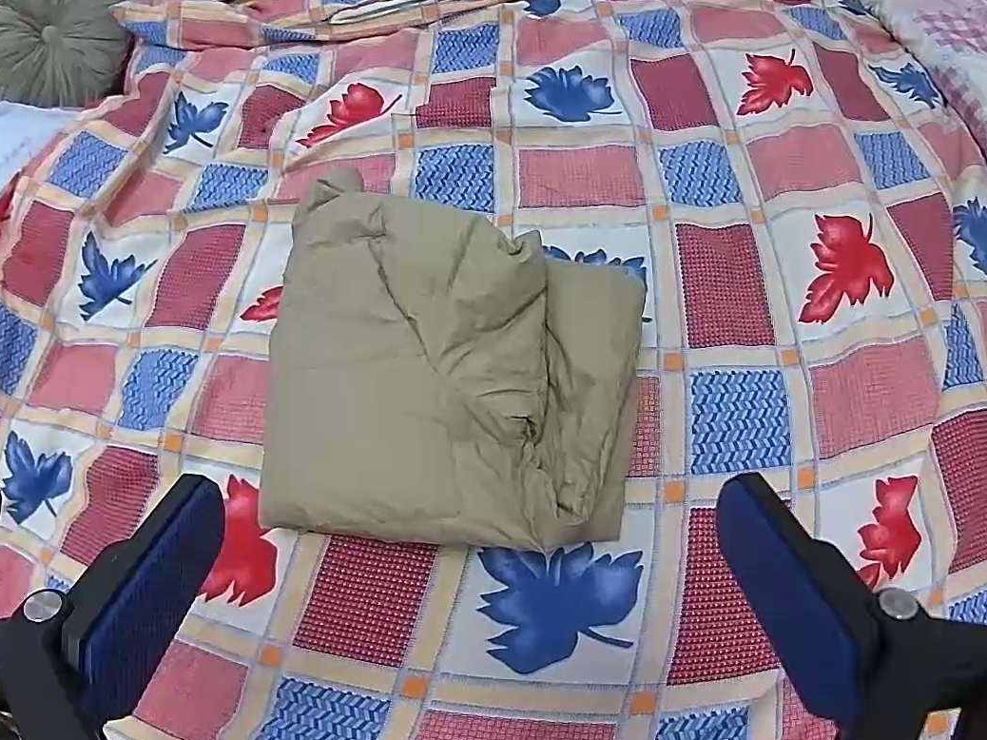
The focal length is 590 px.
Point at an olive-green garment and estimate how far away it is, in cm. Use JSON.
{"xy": [449, 396], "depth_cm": 42.7}
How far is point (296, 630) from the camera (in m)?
0.425
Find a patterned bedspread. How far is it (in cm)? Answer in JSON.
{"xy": [703, 121], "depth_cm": 68.1}
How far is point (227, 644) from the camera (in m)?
0.419
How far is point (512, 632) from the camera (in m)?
0.410
